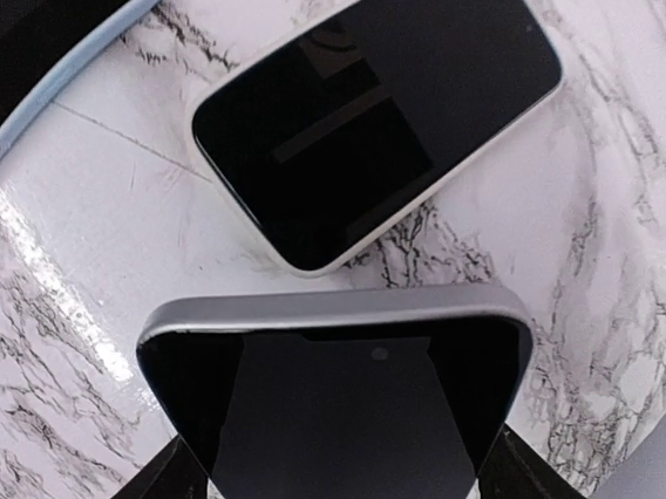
Work out how far the spot at pixel (267, 425) is from the camera's viewpoint.
Answer: Somewhere near 77 mm.
Pick the nearer of the spot at pixel (367, 219) and the spot at pixel (554, 313).
Answer: Looks like the spot at pixel (367, 219).
How far does the camera sit from the spot at pixel (38, 5)?
Answer: Maybe 100 mm.
Could you tell me how far apart the spot at pixel (267, 425) and the spot at pixel (80, 62) really are?
Answer: Looks like 131 mm.
Compare the depth of the spot at pixel (332, 184) and the spot at pixel (653, 11). Which is farther?
Answer: The spot at pixel (653, 11) is deeper.
Estimate the camera's range to the spot at pixel (80, 62).
Answer: It's about 112 mm away.
Please give distance of the spot at pixel (554, 313) from the spot at pixel (38, 5).
Answer: About 262 mm, straight-line.
